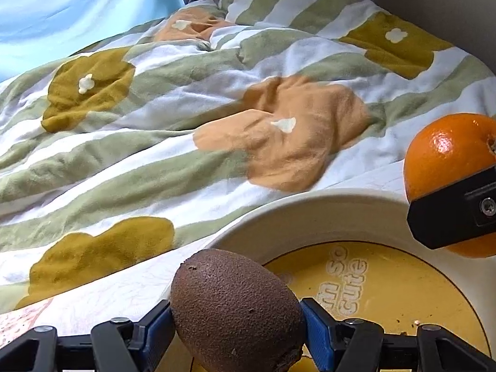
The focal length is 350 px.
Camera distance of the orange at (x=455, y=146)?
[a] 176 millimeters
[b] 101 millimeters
[b]
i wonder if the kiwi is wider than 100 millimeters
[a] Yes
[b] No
[b]
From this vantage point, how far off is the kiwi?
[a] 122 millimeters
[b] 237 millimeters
[a]
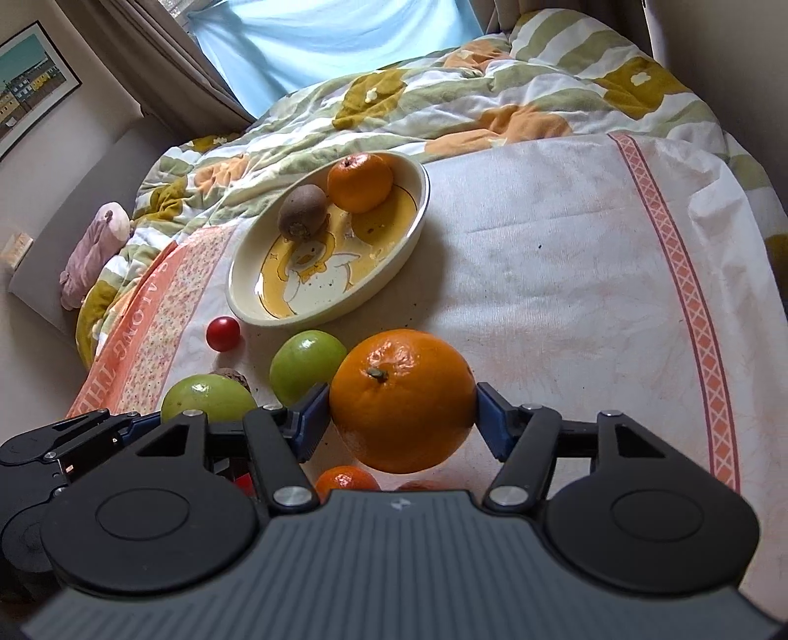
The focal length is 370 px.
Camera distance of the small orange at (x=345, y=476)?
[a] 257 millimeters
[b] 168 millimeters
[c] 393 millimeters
[b]
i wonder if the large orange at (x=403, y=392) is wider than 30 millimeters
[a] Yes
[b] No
[a]
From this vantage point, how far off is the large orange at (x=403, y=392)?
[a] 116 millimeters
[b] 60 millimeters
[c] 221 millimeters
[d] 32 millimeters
[a]
